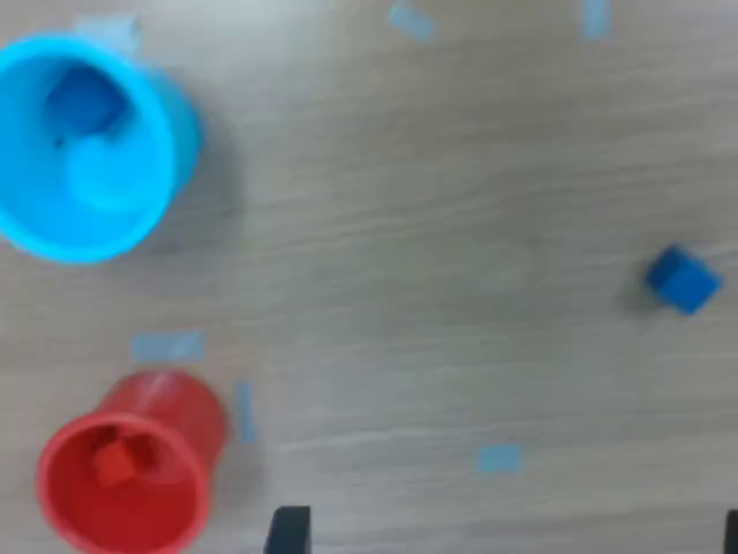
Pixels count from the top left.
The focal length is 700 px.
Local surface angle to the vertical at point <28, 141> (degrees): 8 degrees
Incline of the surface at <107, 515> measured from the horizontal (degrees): 86 degrees
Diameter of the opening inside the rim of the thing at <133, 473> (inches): 3.3 inches
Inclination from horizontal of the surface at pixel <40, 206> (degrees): 90 degrees
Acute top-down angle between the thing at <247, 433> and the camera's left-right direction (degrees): 86 degrees
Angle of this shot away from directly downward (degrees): 20 degrees
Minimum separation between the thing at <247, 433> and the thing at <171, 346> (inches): 1.1 inches
